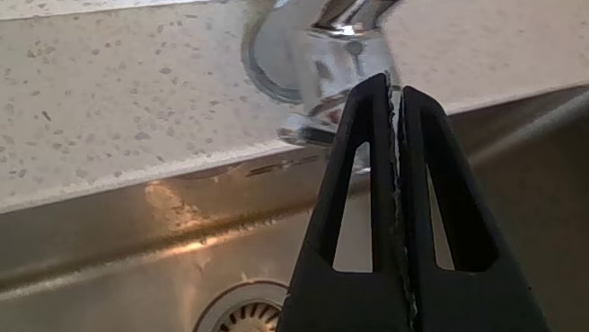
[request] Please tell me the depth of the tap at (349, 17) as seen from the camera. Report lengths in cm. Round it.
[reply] Roughly 25 centimeters.
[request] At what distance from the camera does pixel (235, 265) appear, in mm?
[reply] 516 millimeters from the camera.
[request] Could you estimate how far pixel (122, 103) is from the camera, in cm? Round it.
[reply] I'd estimate 30 centimeters.
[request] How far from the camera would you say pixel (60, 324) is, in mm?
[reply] It's 461 millimeters away.
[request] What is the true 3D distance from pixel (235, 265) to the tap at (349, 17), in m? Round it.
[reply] 0.32 meters
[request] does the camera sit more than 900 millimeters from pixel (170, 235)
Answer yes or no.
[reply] no
